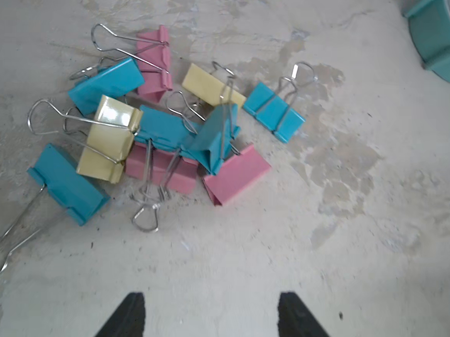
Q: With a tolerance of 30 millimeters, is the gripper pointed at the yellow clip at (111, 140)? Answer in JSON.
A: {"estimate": false}
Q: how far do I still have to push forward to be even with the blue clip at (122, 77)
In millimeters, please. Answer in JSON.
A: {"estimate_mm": 135}
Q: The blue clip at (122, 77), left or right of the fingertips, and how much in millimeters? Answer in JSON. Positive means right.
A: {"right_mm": -68}
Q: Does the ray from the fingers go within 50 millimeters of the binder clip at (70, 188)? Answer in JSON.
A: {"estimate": false}
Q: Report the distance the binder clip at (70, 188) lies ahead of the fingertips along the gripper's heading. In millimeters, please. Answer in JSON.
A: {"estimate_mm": 86}
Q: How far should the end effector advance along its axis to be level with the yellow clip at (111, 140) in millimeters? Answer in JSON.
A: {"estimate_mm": 104}
